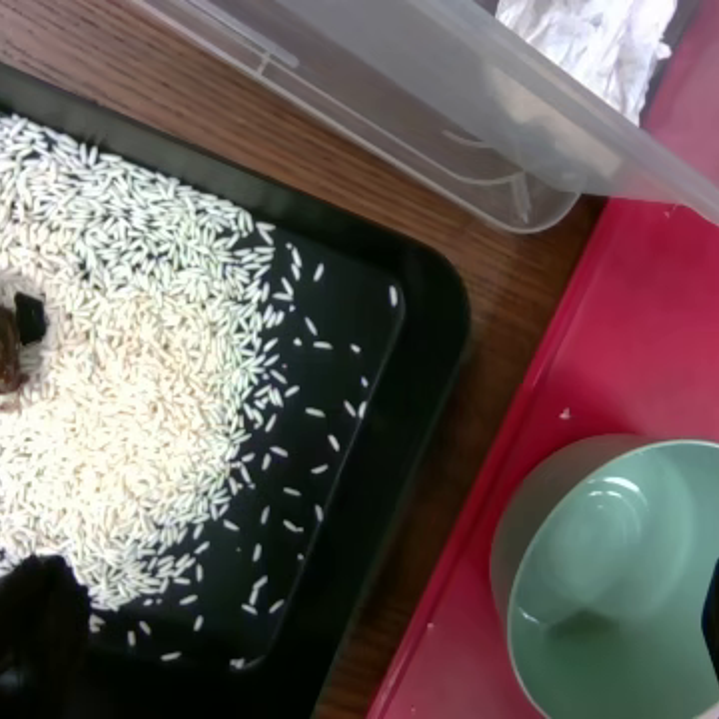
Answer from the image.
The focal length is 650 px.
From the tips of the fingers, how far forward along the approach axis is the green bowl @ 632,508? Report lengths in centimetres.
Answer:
approx. 15.0 centimeters
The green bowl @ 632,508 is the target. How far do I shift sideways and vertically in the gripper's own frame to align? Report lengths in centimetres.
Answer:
right 10.1 centimeters and down 10.6 centimeters
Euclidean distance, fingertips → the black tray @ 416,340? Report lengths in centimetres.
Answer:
approx. 14.3 centimeters
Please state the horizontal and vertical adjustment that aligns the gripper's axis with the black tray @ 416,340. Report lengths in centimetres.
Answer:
right 0.8 centimeters and down 2.3 centimeters
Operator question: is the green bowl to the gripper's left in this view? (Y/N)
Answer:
N
